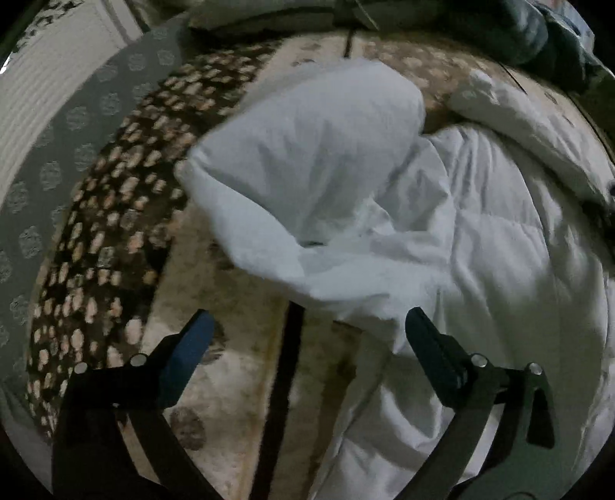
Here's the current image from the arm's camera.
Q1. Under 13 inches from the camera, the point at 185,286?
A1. yes

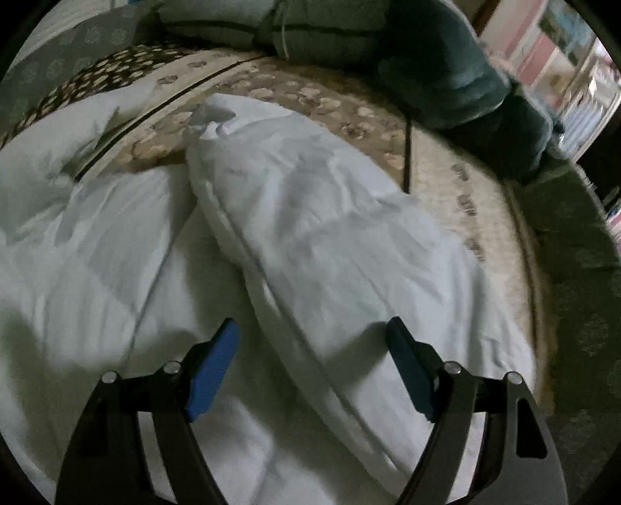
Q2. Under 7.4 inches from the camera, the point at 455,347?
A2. yes

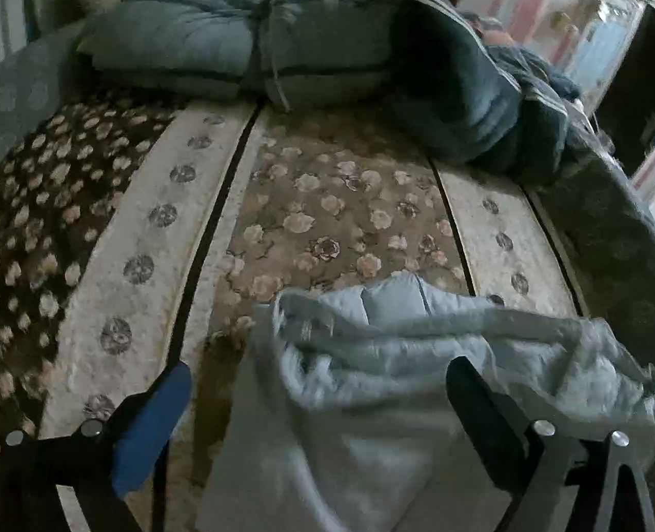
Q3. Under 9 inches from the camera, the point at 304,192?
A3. no

